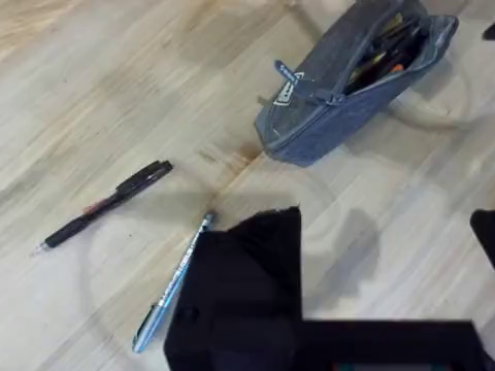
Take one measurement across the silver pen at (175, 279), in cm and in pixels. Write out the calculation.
True size ≈ 14.3 cm
Edge pixels: (134, 351), (213, 215)
Size in pixels = √((213 − 134)² + (351 − 215)²) = 157 px
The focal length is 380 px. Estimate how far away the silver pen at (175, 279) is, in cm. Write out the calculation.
Distance = focal length × true size ÷ size in pixels = 380 × 14.3 ÷ 157 = 34.6 cm
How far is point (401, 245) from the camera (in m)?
0.419
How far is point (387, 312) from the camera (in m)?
0.408
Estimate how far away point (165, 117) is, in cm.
37.6
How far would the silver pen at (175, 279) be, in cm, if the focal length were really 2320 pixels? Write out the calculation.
Distance = focal length × true size ÷ size in pixels = 2320 × 14.3 ÷ 157 = 211.3 cm
